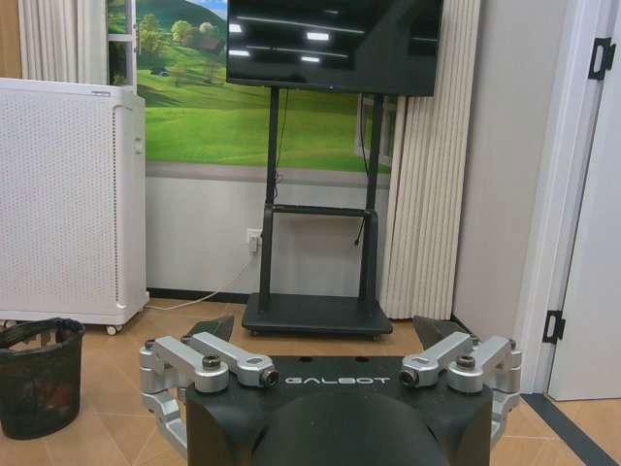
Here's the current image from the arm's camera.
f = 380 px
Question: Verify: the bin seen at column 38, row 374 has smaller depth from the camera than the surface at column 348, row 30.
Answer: yep

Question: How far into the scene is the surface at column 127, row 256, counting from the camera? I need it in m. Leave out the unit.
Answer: 1.648

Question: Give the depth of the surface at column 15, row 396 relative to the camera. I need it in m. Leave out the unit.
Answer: 1.013

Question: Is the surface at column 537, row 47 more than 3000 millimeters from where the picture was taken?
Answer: nope

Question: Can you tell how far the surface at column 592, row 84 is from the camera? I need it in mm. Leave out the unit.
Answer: 1229

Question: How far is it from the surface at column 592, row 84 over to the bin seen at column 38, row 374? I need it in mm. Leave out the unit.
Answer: 1888

